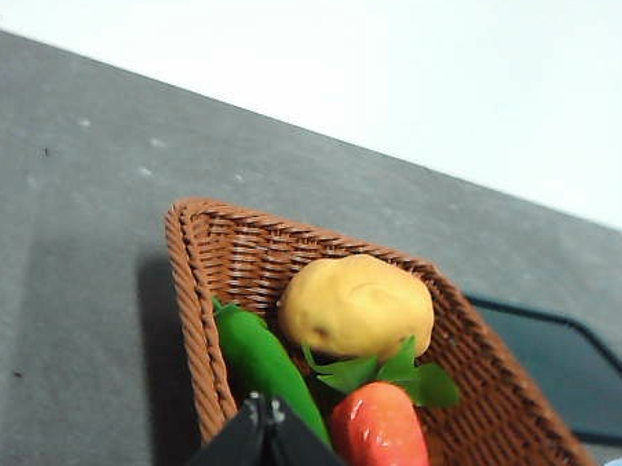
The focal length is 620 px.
Q1. In the real world, how long is the tan-yellow potato in meters?
A1. It measures roughly 0.089 meters.

Q2. Can you tell whether the tan-yellow potato is broader than 0.09 meters? Reply YES or NO.
A2. NO

Q3. Is the tan-yellow potato nearer the camera than the orange-red carrot, or is it the reverse?
A3. It looks like the orange-red carrot is nearer.

Q4. What distance separates the green pepper from the camera in meters?
A4. Estimated at 0.300 meters.

